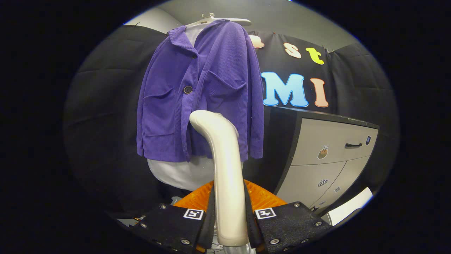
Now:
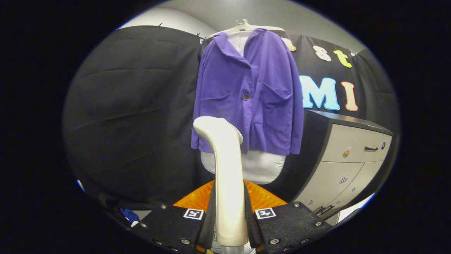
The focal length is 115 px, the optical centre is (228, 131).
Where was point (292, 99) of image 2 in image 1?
[248, 91]
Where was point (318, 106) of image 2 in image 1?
[284, 102]
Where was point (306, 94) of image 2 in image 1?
[271, 91]
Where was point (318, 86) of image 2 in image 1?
[285, 82]
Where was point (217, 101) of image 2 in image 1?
[159, 99]
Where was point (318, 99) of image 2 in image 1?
[284, 96]
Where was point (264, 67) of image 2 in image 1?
[213, 55]
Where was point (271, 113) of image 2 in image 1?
[219, 108]
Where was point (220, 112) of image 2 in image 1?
[162, 111]
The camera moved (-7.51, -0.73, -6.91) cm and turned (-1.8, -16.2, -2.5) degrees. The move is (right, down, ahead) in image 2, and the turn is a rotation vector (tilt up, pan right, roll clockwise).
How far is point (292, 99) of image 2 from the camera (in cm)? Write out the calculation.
In image 1: (248, 91)
Lens distortion: too large to triangulate
Depth: about 32.5 cm
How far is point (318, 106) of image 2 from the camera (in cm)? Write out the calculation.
In image 1: (284, 102)
Lens distortion: too large to triangulate
Depth: about 65.6 cm
